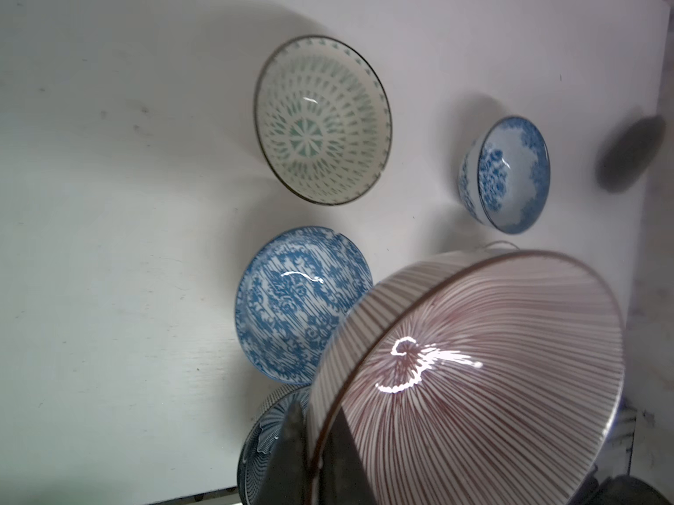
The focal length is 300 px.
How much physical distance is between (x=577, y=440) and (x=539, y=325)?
0.046 m

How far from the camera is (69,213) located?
0.664 feet

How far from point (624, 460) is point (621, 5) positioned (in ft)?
2.574

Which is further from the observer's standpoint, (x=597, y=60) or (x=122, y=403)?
(x=597, y=60)

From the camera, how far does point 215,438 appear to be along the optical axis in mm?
264

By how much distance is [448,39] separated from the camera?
34.6cm

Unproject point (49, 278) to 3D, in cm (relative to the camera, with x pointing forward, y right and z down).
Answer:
(20.0, -20.8, 1.8)

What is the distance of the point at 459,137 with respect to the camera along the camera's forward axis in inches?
14.39

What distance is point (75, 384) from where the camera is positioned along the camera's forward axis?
21.3 centimetres

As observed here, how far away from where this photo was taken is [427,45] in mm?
333

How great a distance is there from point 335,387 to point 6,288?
258mm

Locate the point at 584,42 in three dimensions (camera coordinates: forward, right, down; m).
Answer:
(0.464, 0.369, -0.296)

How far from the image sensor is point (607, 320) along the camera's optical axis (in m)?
0.114

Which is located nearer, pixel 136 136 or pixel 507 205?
pixel 136 136

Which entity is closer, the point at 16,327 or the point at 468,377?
the point at 468,377

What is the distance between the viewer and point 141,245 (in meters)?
0.224

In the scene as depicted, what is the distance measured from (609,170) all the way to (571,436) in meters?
0.533

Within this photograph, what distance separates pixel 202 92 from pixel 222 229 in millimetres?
107

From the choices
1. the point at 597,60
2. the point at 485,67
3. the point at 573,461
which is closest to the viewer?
the point at 573,461

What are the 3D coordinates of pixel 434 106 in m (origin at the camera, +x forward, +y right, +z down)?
(0.344, 0.111, -0.157)

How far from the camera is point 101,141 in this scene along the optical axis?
0.679 ft

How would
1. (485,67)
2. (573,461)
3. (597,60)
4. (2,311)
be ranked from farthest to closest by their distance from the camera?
1. (597,60)
2. (485,67)
3. (2,311)
4. (573,461)

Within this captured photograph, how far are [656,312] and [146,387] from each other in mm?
876
